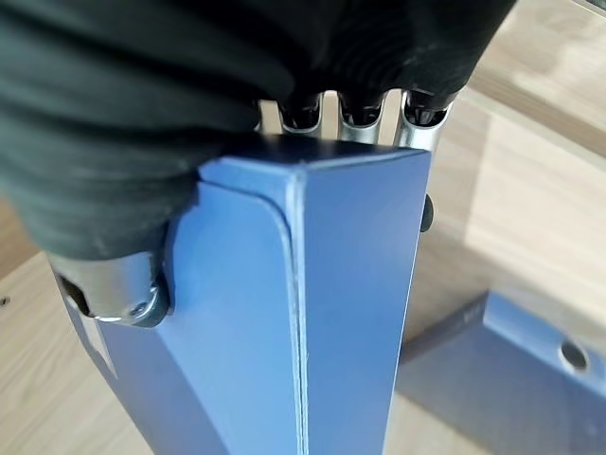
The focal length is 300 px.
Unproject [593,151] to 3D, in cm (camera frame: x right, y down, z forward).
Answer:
(18.6, -5.5, 18.0)

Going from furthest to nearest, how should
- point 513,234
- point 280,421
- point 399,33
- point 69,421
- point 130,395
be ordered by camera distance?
1. point 69,421
2. point 513,234
3. point 130,395
4. point 280,421
5. point 399,33

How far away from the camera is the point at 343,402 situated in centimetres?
9.6

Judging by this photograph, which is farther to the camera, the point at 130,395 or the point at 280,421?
the point at 130,395

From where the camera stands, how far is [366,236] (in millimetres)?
77

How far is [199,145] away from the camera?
2.48 inches

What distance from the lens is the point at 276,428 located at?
3.44 inches

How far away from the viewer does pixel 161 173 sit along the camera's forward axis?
6.3cm

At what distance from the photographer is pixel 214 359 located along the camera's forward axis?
92 millimetres

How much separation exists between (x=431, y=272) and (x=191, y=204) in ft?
0.958

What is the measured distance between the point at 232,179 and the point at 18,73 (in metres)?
0.036

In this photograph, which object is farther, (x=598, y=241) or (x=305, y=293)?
(x=598, y=241)

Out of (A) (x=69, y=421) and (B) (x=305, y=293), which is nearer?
(B) (x=305, y=293)

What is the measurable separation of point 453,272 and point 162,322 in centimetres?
27.7

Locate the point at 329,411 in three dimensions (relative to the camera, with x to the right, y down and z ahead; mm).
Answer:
(12, 51, 90)

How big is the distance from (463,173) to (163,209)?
0.742 ft

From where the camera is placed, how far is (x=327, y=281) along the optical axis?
0.220ft

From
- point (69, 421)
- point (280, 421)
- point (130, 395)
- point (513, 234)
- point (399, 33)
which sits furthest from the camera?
point (69, 421)

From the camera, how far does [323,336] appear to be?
7.4cm

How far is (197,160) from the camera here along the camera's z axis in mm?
65

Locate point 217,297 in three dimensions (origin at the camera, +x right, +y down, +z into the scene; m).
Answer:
(-0.019, 0.014, 0.078)

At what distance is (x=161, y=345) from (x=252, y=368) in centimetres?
5.3

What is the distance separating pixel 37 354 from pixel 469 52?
580mm
